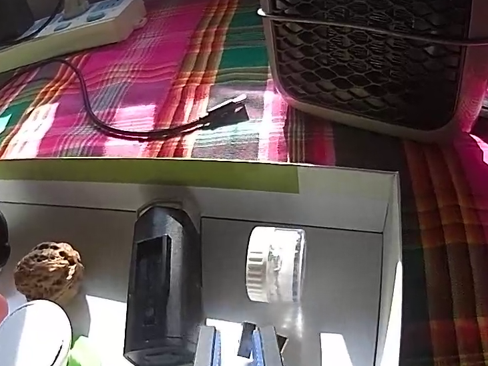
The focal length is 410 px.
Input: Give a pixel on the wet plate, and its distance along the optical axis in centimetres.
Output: Wet plate not found
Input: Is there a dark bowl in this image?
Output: No
Input: please estimate depth for the grey fan heater at (375, 8)
Give it in centimetres. No need to be exact.
Output: 15 cm
